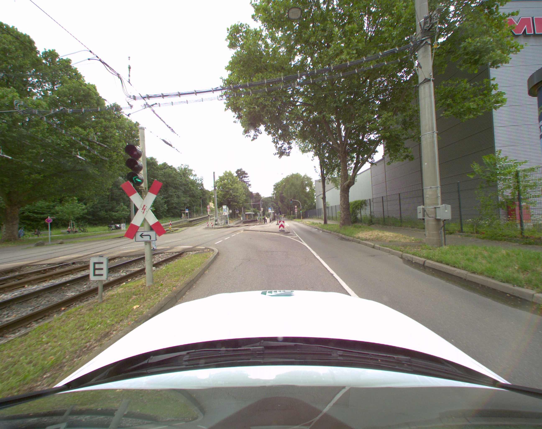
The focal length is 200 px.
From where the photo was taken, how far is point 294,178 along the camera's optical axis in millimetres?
64846

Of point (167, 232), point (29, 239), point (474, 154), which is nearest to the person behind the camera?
point (167, 232)

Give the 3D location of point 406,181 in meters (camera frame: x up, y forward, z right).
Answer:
(2.94, 18.83, 12.24)

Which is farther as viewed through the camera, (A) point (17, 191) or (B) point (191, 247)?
(A) point (17, 191)

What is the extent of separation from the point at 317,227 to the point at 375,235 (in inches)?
490

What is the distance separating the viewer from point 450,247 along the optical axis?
6823 millimetres

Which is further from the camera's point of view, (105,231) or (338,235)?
(105,231)

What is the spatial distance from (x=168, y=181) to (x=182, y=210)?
50.6 ft

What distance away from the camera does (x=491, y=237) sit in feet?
27.9

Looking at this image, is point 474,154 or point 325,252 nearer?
point 325,252

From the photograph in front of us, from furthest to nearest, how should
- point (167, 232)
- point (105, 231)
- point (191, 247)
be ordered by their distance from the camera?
point (105, 231)
point (191, 247)
point (167, 232)

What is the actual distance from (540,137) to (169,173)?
71817 millimetres

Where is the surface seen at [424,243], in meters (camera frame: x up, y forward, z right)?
(-1.12, 7.71, 5.68)

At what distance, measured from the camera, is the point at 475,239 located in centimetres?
881

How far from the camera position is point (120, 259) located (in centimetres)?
954

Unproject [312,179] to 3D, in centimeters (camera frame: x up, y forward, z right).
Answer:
(1203, 7328, 1348)

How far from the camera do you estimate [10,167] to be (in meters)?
19.9

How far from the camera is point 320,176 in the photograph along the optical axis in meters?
25.8

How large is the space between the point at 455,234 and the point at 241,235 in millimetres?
13534

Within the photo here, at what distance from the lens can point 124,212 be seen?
44.7 metres

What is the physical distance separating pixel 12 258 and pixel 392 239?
68.7 ft

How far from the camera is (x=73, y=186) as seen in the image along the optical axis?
26.2 metres

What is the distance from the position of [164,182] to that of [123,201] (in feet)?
44.5
